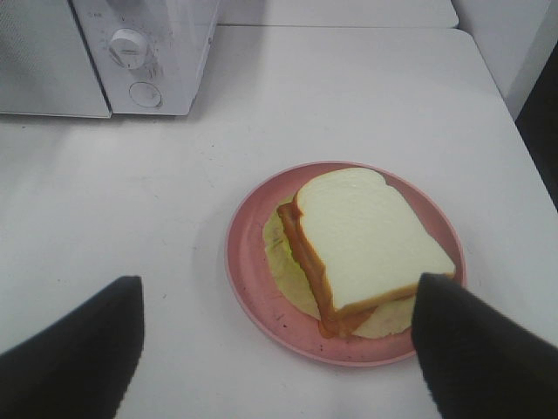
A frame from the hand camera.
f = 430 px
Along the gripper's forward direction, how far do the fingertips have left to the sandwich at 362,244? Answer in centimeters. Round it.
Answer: 22 centimeters.
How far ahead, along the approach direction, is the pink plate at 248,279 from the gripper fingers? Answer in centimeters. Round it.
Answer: 24 centimeters.
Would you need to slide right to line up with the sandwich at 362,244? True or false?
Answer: True.
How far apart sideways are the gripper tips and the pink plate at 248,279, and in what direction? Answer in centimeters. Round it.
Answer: 2 centimeters to the left.
